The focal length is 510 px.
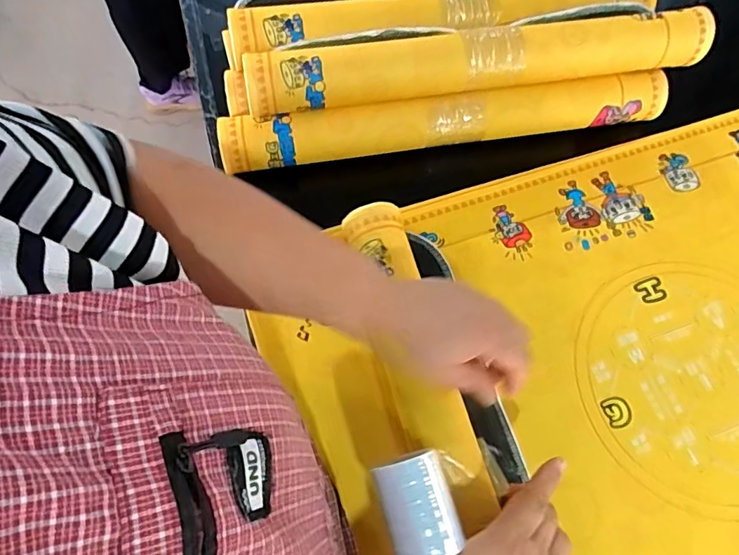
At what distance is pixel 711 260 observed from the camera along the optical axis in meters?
0.541

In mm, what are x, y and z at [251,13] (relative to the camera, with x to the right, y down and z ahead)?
(-124, -278, 534)

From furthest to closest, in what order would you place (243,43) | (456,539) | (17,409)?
(243,43) → (456,539) → (17,409)

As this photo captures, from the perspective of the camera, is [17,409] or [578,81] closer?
[17,409]

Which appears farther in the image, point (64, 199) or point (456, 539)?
point (456, 539)

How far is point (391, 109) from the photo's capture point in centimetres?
55.4

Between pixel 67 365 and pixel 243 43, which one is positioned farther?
pixel 243 43

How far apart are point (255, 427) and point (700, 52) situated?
0.619 meters

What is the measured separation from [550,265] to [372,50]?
0.960 feet

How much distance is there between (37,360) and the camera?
17.5 centimetres

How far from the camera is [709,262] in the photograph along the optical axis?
0.540 m

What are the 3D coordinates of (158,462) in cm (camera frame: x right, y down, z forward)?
(-7.9, 6.9, 19.0)

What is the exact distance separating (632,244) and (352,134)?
0.329m

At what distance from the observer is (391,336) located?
380mm

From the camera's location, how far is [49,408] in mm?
173

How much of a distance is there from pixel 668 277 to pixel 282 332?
40.8cm

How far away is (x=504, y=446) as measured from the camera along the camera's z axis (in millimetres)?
454

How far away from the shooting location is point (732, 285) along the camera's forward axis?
20.88 inches

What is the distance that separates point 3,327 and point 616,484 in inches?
19.01

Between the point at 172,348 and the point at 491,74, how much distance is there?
460mm

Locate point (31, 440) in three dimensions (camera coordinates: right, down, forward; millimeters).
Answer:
(-110, 53, 165)

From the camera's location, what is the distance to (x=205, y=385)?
230 millimetres

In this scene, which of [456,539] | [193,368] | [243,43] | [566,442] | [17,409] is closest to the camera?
[17,409]
